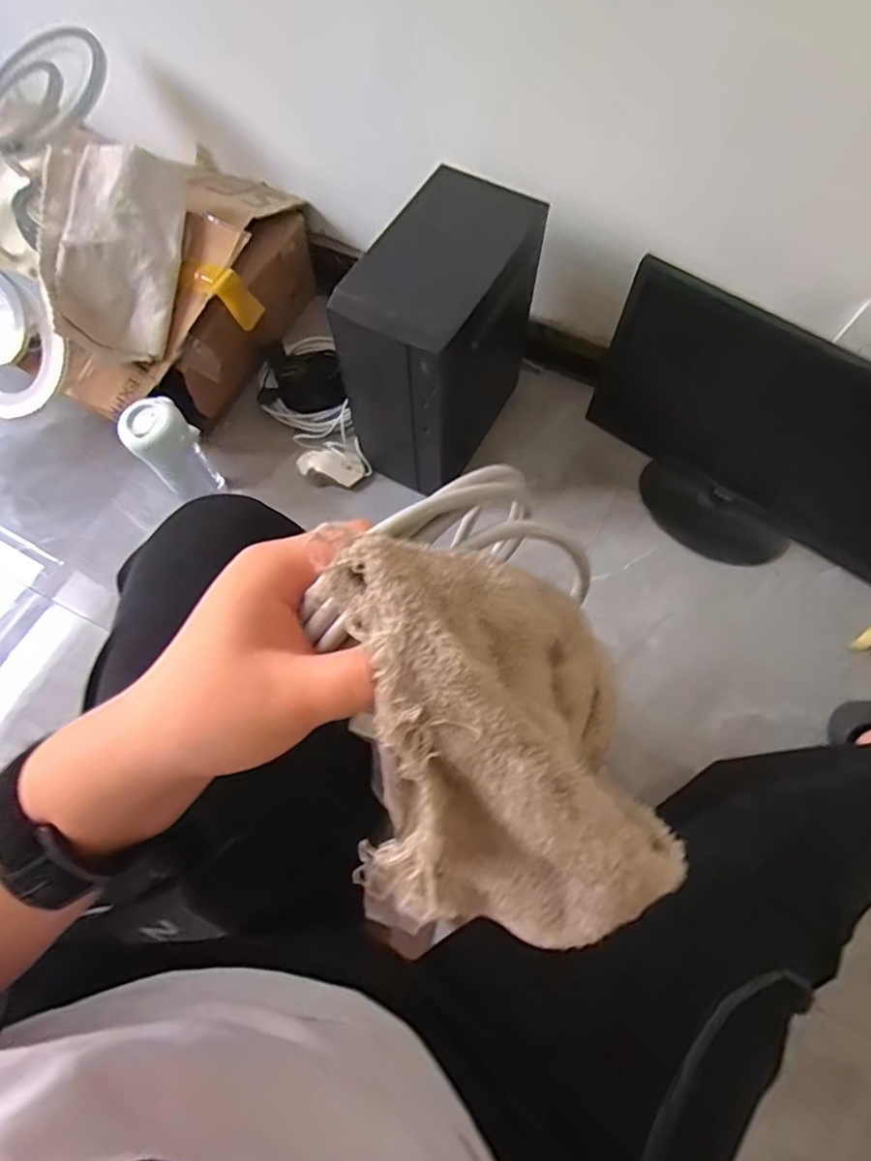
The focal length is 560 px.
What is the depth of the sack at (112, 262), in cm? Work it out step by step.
Edges: (119, 142), (96, 354)
Real span ≈ 31.8 cm
Apparent span = √((119 - 96)² + (354 - 142)²) = 213 px
Depth = focal length × real span / apparent span = 560 × 31.8 / 213 = 83.6 cm
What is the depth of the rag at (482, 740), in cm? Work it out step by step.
Edges: (509, 565), (509, 933)
Real span ≈ 11.2 cm
Apparent span = 933 - 565 = 368 px
Depth = focal length × real span / apparent span = 560 × 11.2 / 368 = 17.0 cm
